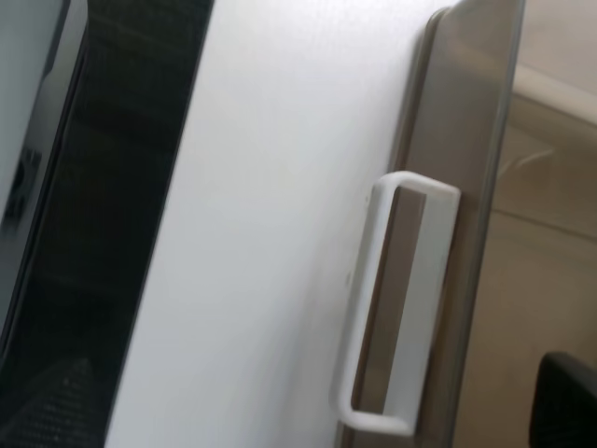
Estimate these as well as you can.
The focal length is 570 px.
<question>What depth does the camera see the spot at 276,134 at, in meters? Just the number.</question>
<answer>0.276</answer>
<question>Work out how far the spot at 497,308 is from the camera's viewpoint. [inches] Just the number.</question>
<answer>12.3</answer>
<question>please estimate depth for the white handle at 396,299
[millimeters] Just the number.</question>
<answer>249</answer>
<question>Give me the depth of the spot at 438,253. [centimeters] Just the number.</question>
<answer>22.5</answer>
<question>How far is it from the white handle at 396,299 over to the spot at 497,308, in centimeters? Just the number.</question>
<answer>9.2</answer>
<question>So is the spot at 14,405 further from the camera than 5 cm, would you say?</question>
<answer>Yep.</answer>
